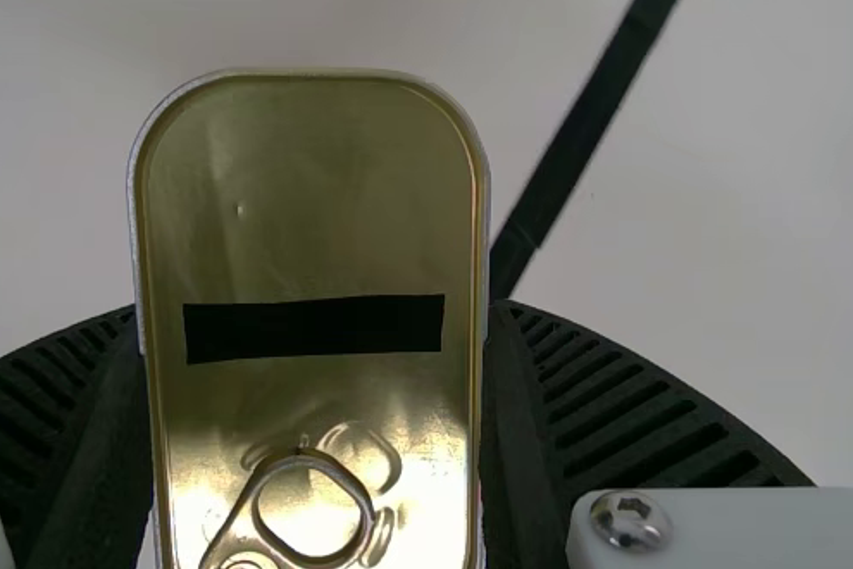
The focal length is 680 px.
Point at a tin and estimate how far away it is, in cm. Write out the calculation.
Position in the image: (311, 206)
Edges: (147, 365), (479, 365)
Span in pixels = 479 - 147 = 332 px
Actual span ≈ 5.3 cm
Depth = focal length × actual span / span in pixels = 680 × 5.3 / 332 = 10.9 cm
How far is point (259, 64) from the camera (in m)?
0.254
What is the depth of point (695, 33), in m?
0.289
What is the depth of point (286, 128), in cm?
10.4
